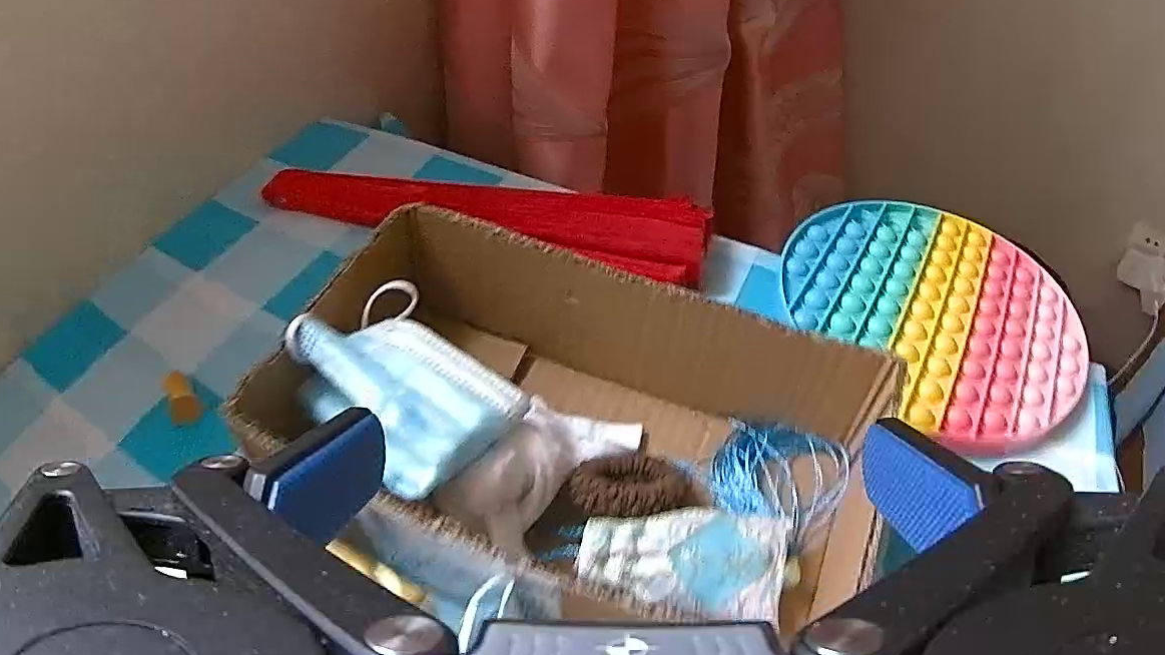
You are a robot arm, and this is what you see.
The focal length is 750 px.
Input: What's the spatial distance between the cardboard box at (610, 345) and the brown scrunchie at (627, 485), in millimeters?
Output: 71 millimeters.
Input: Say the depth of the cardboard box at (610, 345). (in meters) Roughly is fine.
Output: 0.32 meters.
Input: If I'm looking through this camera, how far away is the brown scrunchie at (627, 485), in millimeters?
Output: 271 millimeters.
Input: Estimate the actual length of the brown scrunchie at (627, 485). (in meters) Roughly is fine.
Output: 0.05 meters.
